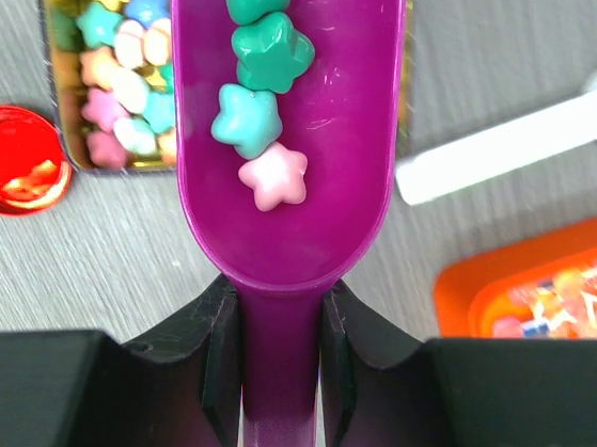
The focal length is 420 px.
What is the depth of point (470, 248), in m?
0.315
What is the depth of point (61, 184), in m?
0.256
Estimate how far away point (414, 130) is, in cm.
29.1
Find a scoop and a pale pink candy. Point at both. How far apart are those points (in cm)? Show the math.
Scoop: at (283, 255), depth ~ 12.1 cm
Pale pink candy: at (273, 175), depth ~ 12.7 cm
Offset across the image ~ 2.4 cm
Depth offset = 12.7 - 12.1 = 0.6 cm
Total distance = sqrt(offset across the image**2 + depth offset**2) = sqrt(2.4**2 + 0.6**2) = 2.5 cm
